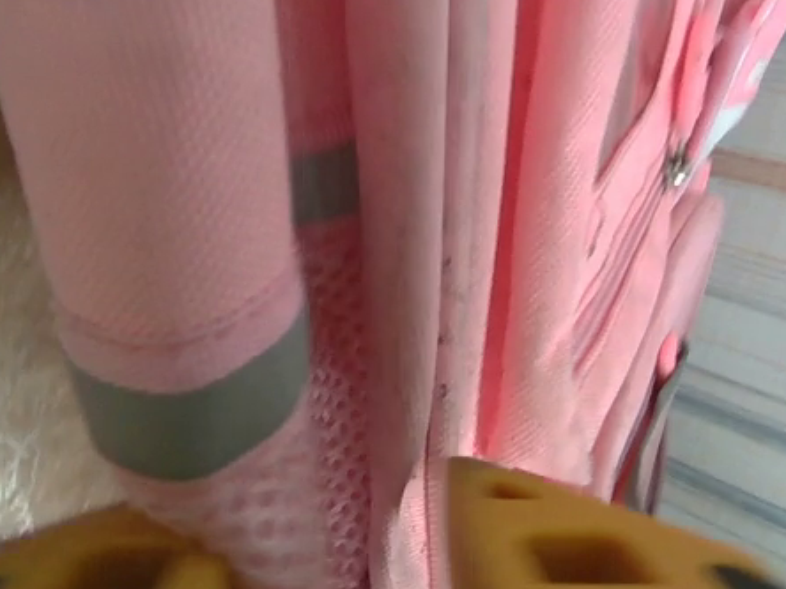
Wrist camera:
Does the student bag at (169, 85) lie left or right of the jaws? Left.
